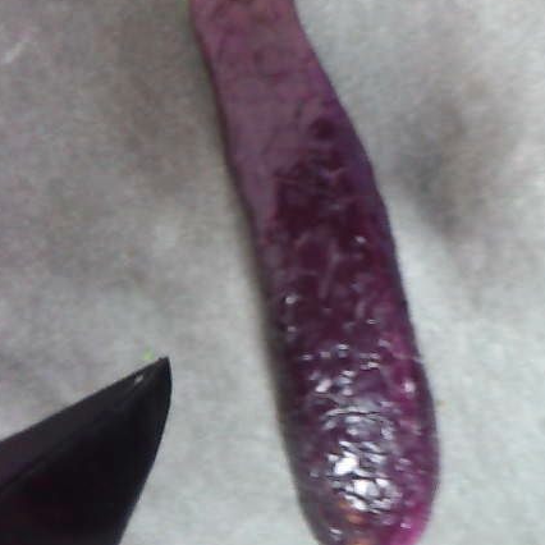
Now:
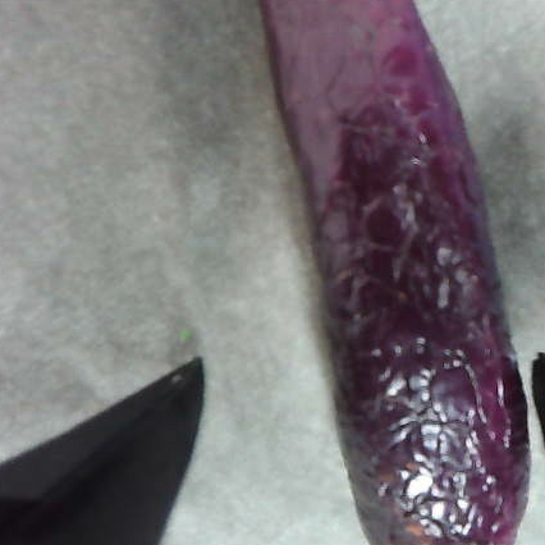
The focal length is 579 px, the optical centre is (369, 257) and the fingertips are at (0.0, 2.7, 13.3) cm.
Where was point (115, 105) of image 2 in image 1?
[90, 162]
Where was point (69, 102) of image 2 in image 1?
[51, 160]
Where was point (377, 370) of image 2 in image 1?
[308, 371]
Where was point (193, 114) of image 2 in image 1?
[156, 169]
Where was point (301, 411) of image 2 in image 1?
[250, 420]
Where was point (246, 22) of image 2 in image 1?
[200, 96]
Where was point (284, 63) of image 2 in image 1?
[231, 130]
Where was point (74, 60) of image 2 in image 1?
[56, 126]
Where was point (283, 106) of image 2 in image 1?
[231, 163]
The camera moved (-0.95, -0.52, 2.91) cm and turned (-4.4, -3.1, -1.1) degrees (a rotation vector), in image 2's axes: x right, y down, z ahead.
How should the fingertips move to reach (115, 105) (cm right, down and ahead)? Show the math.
Same point in image 1: (90, 162)
Lens distortion: small
With the camera's turn undone = (90, 162) rotated by (4.4, 3.1, 1.1) degrees = (126, 114)
Shift in x = 126 - 115 = 11 px
Pixels from centre = 126 - 369 = -243 px
Depth = (focal length * move right - pixels from centre * move ahead) / shift = (579 * (-0.95) - (-243) * 2.91) / 11 = (-550.05 - (-707.13)) / 11 = 157.08 / 11 = 14.3 cm
Right of the camera = (x - centre x) * depth / focal length = (115 - 369) * 14.3 / 579 = -6.3 cm
Down from the camera = (y - centre y) * depth / focal length = (105 - 257) * 14.3 / 579 = -3.8 cm
From the fingertips = (right, down, depth) - fingertips = (-6.3, -3.8, 14.3) - (0.0, 2.7, 13.3) = (-6.3, -6.5, 1.0) cm
Would closing now pinch that exact spot? no
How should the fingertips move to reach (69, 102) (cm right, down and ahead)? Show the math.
Same point in image 1: (51, 160)
Lens distortion: small
With the camera's turn undone = (51, 160) rotated by (4.4, 3.1, 1.1) degrees = (88, 111)
Shift in x = 88 - 69 = 19 px
Pixels from centre = 88 - 369 = -281 px
Depth = (focal length * move right - pixels from centre * move ahead) / shift = (579 * (-0.95) - (-281) * 2.91) / 19 = (-550.05 - (-817.71)) / 19 = 267.66 / 19 = 14.1 cm
Right of the camera = (x - centre x) * depth / focal length = (69 - 369) * 14.1 / 579 = -7.3 cm
Down from the camera = (y - centre y) * depth / focal length = (102 - 257) * 14.1 / 579 = -3.8 cm
From the fingertips = (right, down, depth) - fingertips = (-7.3, -3.8, 14.1) - (0.0, 2.7, 13.3) = (-7.3, -6.5, 0.8) cm
Would closing now pinch that exact spot? no
